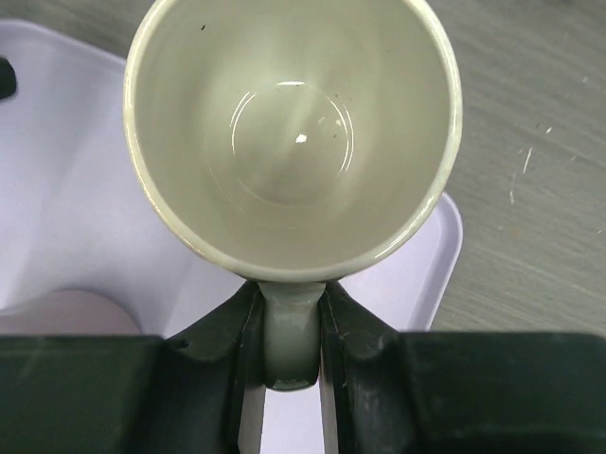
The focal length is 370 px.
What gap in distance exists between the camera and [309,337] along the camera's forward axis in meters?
0.103

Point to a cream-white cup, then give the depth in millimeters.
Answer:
(294,142), 151 millimeters

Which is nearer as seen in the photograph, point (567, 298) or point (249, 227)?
point (249, 227)

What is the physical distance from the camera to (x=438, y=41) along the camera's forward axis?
9.3 centimetres

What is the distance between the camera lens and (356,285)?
0.242 meters

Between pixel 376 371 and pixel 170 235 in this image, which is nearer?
pixel 376 371

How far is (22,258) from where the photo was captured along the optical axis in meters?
0.219

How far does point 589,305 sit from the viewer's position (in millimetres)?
262

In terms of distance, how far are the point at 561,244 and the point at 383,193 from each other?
0.688 feet

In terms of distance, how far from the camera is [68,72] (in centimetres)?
21.3

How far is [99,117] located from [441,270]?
231 mm

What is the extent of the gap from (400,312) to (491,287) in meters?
0.067

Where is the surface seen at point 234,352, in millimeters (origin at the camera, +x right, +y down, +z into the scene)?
(-12, 23, 71)

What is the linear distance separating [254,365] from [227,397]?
0.030 m

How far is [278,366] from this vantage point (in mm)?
105

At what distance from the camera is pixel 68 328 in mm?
193

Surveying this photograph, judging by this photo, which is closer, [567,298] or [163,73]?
[163,73]

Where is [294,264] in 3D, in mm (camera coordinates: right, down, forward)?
(-1, 8, 96)
